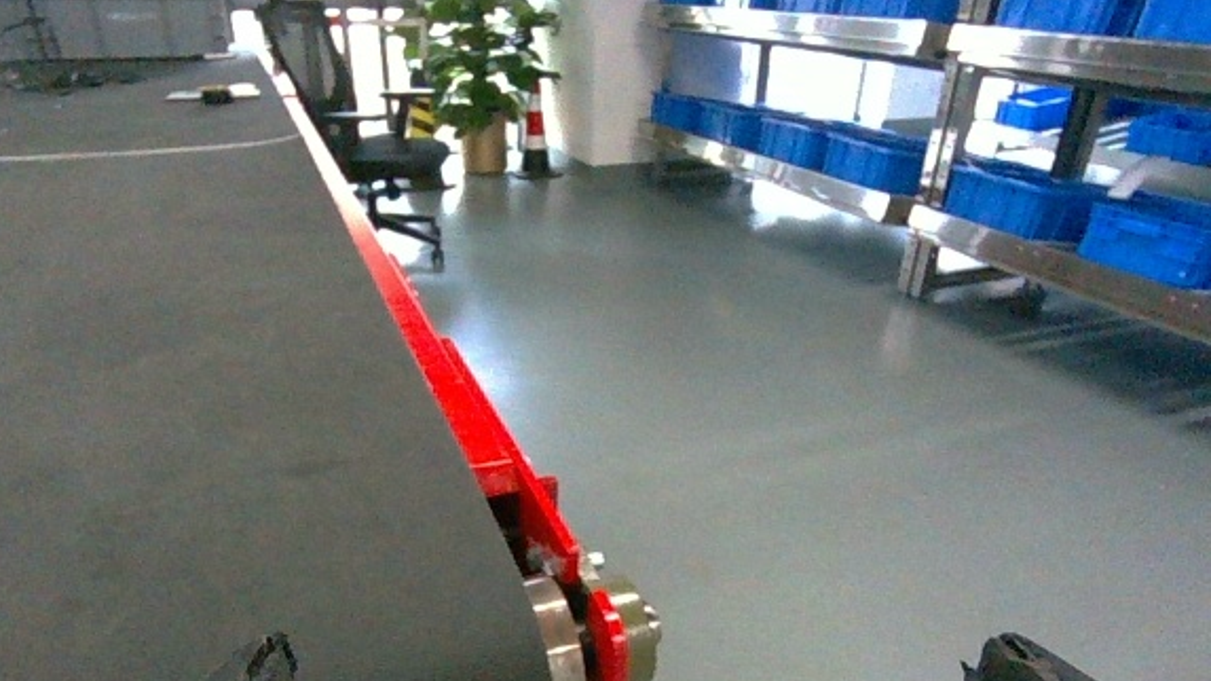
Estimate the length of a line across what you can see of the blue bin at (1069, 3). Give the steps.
Actual size ≈ 37.0 cm
Endpoints: (1003, 1), (1140, 7)
Apparent size = √((1140 − 1003)² + (7 − 1)²) = 137 px
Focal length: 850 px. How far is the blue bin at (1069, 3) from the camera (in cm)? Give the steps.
Distance = focal length × actual size ÷ apparent size = 850 × 37.0 ÷ 137 = 229.6 cm
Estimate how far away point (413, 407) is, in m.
0.642
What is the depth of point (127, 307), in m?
0.822
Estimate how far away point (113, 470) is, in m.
0.558
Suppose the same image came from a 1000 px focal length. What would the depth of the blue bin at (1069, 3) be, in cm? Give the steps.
Distance = focal length × actual size ÷ apparent size = 1000 × 37.0 ÷ 137 = 270.1 cm
